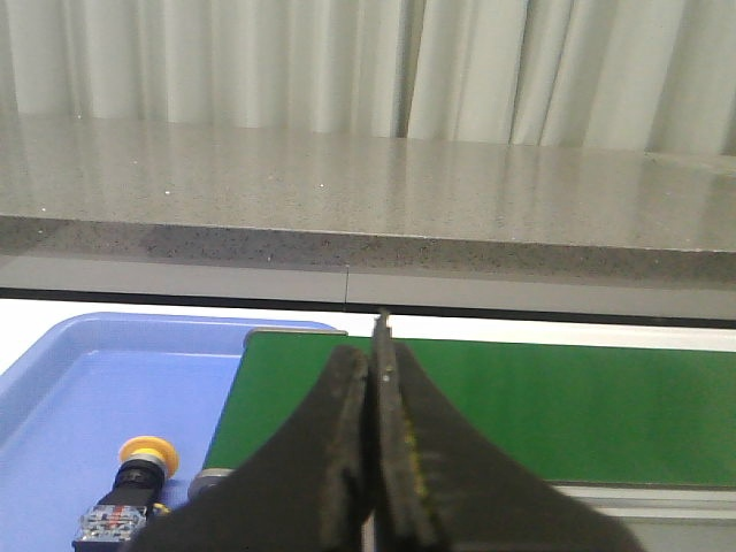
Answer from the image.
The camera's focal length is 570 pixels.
Am I supposed to move up or down in my camera frame to point at the button at (133, 475)? Answer in a sentence.
Answer: Go down to aim at the button at (133, 475).
Check: the button at (133, 475) lies to the left of the end effector?
Answer: Yes
How far is the blue tray at (81, 401) displaced sideways from the gripper fingers? No need to be exact. Tell me briefly.
Answer: About 220 mm left.
What lateral correction lines the TCP up with the green belt at (552, 401)? No need to be exact. Tell me briefly.
Answer: Close to 125 mm right.
